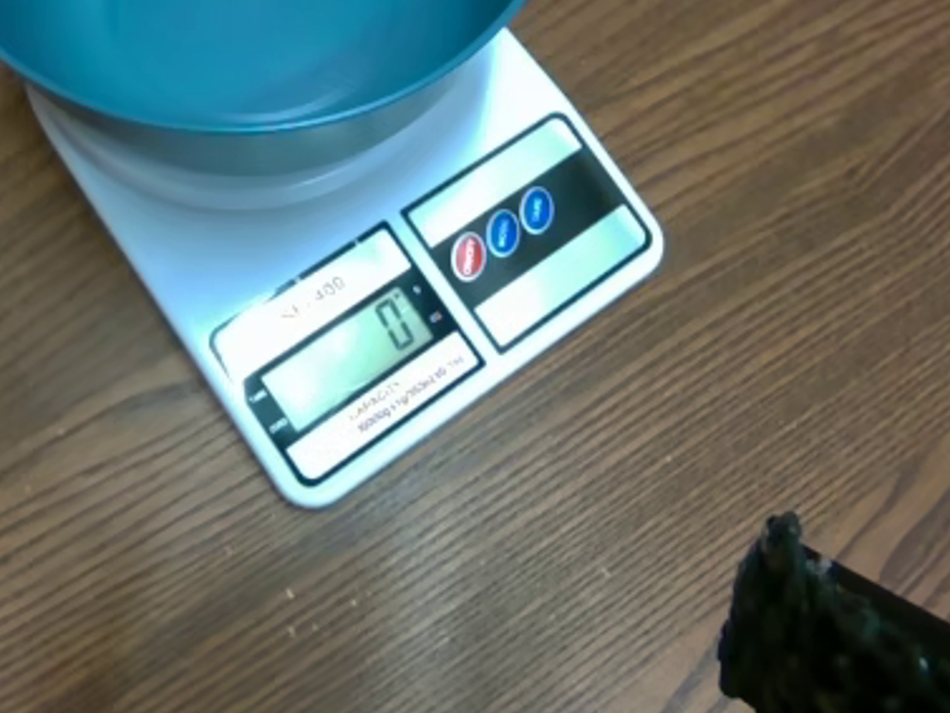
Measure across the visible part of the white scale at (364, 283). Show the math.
True size ≈ 15.0 cm
Edge pixels: (165, 310), (536, 63)
Size in pixels = √((536 − 165)² + (310 − 63)²) = 446 px
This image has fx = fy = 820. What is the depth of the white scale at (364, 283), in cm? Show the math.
Depth = focal length × true size ÷ size in pixels = 820 × 15.0 ÷ 446 = 27.6 cm
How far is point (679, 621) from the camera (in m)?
0.252
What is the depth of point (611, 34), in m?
0.314
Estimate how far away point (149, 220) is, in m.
0.257
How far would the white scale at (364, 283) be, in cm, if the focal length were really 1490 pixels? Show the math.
Depth = focal length × true size ÷ size in pixels = 1490 × 15.0 ÷ 446 = 50.1 cm
